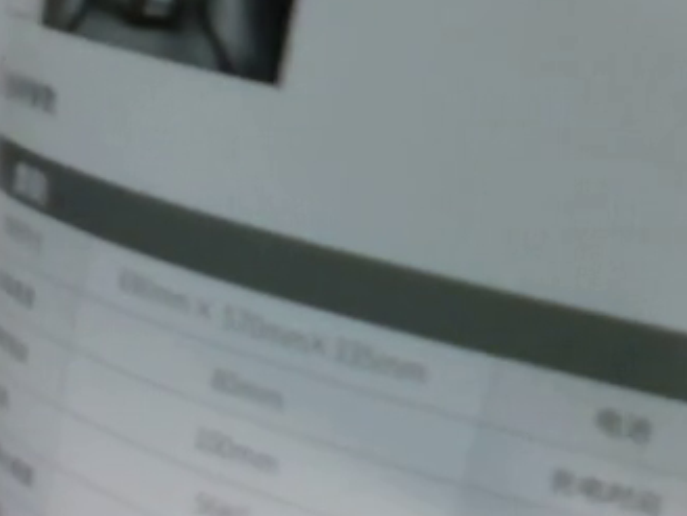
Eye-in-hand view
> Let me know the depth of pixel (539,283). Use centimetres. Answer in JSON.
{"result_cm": 15.5}
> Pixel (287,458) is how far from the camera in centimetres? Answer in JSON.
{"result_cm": 17.2}
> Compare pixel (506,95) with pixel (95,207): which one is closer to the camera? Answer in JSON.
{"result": "pixel (506,95)"}
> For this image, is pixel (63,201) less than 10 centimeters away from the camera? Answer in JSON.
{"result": false}
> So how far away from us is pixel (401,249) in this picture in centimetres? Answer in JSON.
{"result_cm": 16.3}
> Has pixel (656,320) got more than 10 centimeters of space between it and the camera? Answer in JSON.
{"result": true}
